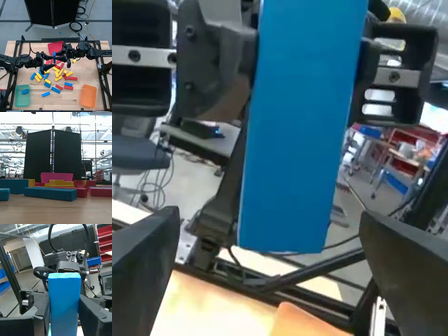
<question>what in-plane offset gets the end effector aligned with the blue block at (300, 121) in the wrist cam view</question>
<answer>0.6cm right / 3.8cm up</answer>
